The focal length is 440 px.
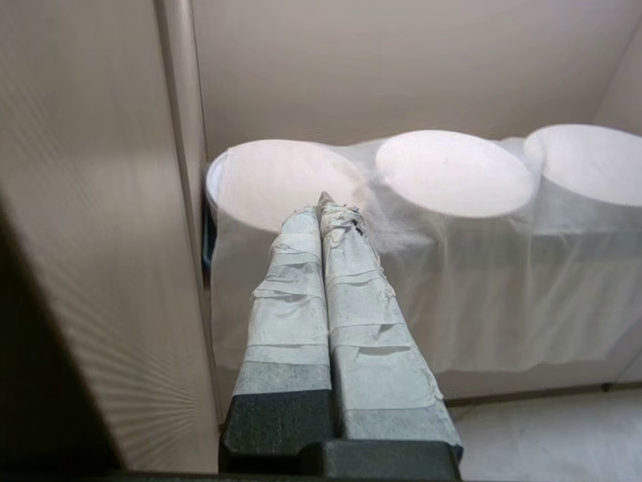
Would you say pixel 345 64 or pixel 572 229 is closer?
pixel 572 229

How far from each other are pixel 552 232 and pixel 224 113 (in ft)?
2.039

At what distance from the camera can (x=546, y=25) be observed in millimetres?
884

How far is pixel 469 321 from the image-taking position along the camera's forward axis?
75.4 centimetres

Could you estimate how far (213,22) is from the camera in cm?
78.4

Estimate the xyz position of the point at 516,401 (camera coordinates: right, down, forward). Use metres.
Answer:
(0.424, 0.352, 1.003)

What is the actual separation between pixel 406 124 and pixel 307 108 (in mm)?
219

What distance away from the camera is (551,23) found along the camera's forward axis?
882mm

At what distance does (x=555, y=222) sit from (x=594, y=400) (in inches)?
22.33

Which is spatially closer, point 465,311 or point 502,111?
point 465,311

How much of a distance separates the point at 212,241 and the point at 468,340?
0.469 metres

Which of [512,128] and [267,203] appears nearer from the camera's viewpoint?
[267,203]

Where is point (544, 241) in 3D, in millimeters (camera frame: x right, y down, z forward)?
(330, 1, 684)

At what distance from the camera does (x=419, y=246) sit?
0.654 m

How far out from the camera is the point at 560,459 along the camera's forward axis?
0.914 m

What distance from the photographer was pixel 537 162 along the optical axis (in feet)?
2.540

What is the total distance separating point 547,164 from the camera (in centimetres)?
76.6

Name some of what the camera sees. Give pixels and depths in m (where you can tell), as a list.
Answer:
- thin cloth (474, 277): 0.698 m
- ribbed panel (69, 233)
